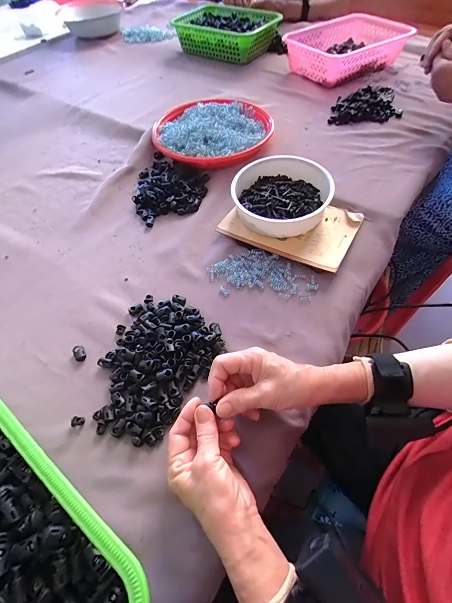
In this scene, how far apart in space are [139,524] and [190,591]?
0.235 ft

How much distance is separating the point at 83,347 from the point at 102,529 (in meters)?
0.232

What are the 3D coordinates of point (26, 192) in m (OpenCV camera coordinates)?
(-0.407, -0.222, 0.615)

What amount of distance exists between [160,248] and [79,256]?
137mm

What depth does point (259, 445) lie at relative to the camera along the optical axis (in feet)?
1.066

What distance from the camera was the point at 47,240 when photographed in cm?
53.4

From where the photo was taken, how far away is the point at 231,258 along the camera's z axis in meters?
0.486

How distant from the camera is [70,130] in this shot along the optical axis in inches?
29.24

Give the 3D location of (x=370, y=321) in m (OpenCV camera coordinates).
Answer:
(0.309, 0.043, 0.647)

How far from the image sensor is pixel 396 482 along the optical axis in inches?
13.27

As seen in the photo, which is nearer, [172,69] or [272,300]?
[272,300]

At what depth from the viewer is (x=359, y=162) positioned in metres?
0.603

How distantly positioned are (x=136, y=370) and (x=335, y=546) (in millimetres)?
258

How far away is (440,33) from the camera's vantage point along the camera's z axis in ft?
2.140

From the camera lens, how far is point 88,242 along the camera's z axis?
0.527 m

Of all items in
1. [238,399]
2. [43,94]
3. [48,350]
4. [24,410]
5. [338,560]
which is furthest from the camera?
[43,94]

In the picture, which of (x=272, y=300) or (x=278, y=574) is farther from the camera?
(x=272, y=300)

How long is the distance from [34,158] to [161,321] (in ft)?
1.824

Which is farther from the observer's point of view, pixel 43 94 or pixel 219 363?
pixel 43 94

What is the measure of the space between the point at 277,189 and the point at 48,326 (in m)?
0.424

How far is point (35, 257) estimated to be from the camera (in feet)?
1.663

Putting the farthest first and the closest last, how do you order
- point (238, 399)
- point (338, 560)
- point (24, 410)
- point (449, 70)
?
point (449, 70) → point (24, 410) → point (238, 399) → point (338, 560)

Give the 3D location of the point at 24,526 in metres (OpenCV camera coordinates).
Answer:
(-0.163, 0.182, 0.244)
